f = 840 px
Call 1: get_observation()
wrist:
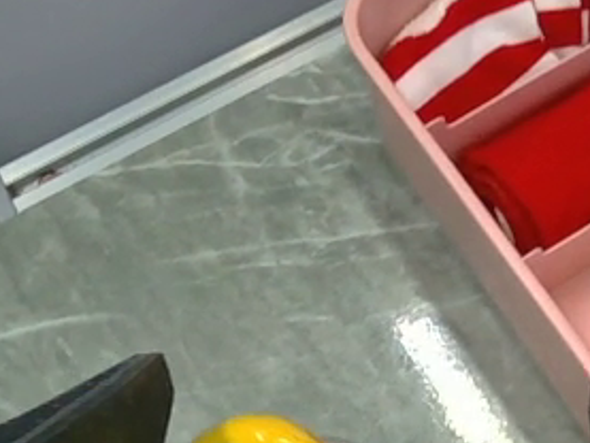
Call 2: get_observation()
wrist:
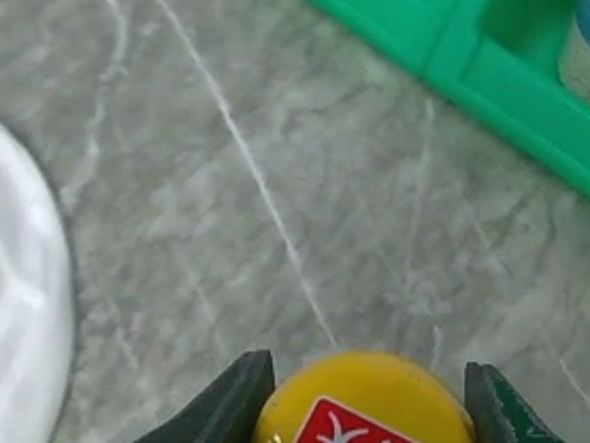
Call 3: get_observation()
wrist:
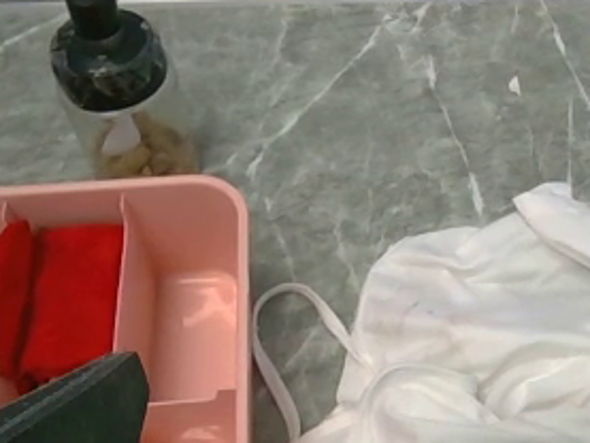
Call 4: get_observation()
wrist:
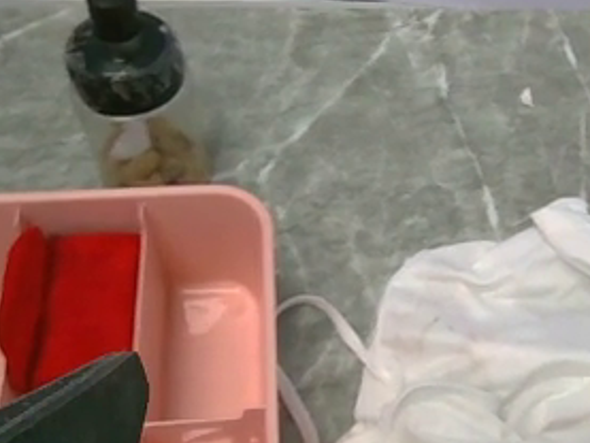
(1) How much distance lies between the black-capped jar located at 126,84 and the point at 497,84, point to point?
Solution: 26.5 centimetres
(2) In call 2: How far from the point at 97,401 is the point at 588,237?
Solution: 20.7 centimetres
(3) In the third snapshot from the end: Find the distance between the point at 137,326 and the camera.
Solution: 34.0 centimetres
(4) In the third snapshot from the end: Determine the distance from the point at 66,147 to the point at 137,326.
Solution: 9.0 centimetres
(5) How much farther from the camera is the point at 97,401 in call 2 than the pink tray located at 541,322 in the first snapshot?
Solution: 5.8 centimetres
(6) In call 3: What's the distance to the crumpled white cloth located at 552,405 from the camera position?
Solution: 41.3 centimetres
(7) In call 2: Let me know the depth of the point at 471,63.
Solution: 33.1 centimetres
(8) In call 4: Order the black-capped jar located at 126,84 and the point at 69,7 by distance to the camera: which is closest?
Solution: the black-capped jar located at 126,84
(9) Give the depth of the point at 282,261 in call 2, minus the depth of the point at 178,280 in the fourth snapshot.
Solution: -13.1 centimetres
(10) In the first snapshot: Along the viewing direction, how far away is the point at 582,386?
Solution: 26.7 centimetres
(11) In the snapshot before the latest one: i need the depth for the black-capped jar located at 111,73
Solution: 45.4 centimetres
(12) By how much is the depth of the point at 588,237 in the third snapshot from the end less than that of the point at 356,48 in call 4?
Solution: 26.5 centimetres
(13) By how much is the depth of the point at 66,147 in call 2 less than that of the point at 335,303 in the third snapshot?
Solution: 10.6 centimetres
